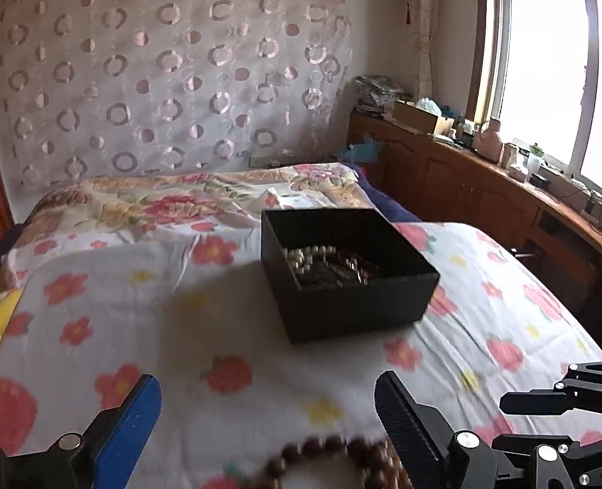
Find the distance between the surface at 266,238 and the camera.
11.6 in, roughly.
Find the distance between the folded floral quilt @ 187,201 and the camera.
42.3 in, roughly.
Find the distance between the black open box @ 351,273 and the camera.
11.7 in, roughly.
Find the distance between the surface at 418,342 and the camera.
10.0 in, roughly.
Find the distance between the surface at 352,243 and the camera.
13.6 in, roughly.
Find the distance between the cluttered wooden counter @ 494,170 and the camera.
50.1 in, roughly.
